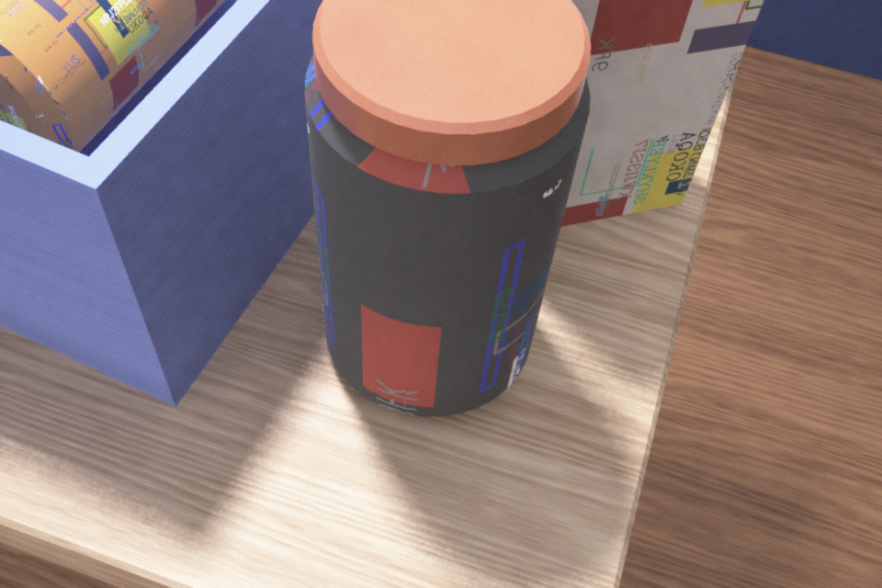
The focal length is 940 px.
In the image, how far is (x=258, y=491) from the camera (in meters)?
0.33

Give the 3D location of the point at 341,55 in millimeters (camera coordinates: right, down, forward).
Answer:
(-25, -61, 240)

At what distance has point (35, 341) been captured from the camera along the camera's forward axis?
35.8 centimetres

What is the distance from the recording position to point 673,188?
15.91 inches

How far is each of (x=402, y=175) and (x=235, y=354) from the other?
14.6 cm

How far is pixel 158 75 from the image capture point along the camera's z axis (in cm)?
44.0

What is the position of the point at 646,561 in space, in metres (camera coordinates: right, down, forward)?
(0.281, 0.367, 1.292)

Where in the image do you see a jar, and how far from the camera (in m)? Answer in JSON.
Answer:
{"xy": [441, 187], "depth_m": 0.242}

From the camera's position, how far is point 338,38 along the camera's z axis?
24.4 cm

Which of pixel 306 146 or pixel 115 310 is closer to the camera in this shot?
pixel 115 310

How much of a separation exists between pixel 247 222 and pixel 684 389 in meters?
1.21

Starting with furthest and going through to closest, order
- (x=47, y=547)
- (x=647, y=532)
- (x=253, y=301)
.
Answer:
(x=647, y=532)
(x=253, y=301)
(x=47, y=547)

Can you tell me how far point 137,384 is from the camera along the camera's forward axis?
0.34 meters

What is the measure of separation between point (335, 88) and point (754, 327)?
140.1cm

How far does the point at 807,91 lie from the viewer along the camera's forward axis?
1.86 meters

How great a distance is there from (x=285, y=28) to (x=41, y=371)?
156mm

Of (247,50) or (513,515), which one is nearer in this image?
(247,50)

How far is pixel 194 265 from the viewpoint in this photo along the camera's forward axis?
0.32 metres
